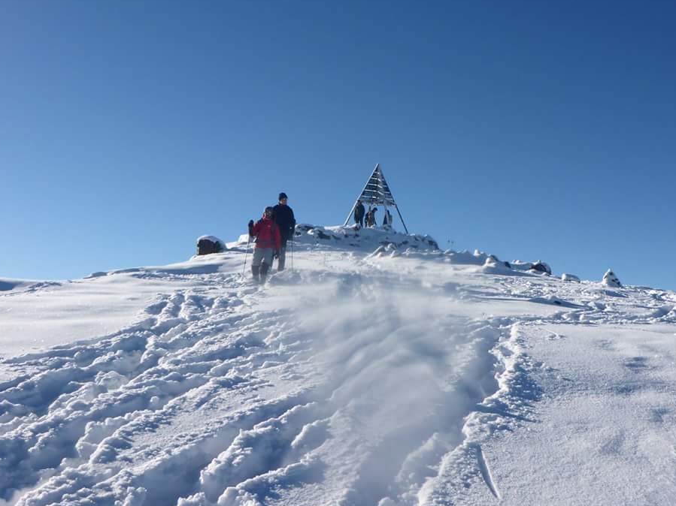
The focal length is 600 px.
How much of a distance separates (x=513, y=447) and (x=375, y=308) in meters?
5.39

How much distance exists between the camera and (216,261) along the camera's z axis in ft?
58.6

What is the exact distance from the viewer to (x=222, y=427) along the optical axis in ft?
18.1

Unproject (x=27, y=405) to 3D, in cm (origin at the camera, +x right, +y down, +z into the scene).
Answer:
(-298, 147, 620)

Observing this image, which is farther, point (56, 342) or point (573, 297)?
point (573, 297)

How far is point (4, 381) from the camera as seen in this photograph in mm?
6633

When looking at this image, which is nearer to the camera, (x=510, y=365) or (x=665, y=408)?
(x=665, y=408)

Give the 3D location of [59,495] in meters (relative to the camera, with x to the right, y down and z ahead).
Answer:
(-1.95, 1.70, 4.56)

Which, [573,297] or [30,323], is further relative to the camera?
[573,297]

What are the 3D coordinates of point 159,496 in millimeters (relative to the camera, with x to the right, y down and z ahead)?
(-1289, 1769, 4649)

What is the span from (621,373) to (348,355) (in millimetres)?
3161

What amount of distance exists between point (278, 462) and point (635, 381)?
3769 mm

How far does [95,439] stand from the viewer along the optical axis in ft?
18.0

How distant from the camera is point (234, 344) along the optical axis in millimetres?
8092

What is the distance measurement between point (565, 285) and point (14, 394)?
12960 mm

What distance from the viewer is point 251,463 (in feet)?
16.4

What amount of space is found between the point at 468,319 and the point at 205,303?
4.67 metres

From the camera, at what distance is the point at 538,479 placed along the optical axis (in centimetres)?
459

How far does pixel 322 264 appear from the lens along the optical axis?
1710cm

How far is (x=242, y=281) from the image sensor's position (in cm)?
1417

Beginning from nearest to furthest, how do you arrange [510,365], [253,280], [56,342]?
[510,365], [56,342], [253,280]

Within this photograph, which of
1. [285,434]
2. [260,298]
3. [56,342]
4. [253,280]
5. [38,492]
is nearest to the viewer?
[38,492]

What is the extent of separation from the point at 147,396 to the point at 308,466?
2253 millimetres
